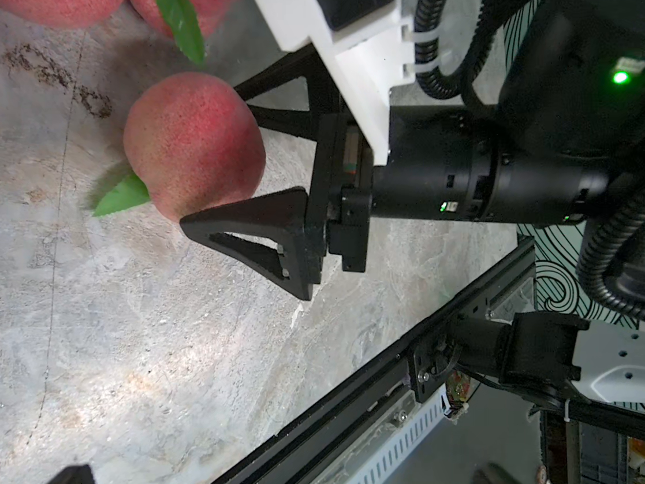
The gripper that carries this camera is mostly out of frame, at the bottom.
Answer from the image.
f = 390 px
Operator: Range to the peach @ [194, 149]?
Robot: about 209 mm
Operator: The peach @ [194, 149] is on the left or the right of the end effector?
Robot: left
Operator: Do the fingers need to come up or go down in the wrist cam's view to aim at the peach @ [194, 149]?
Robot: up
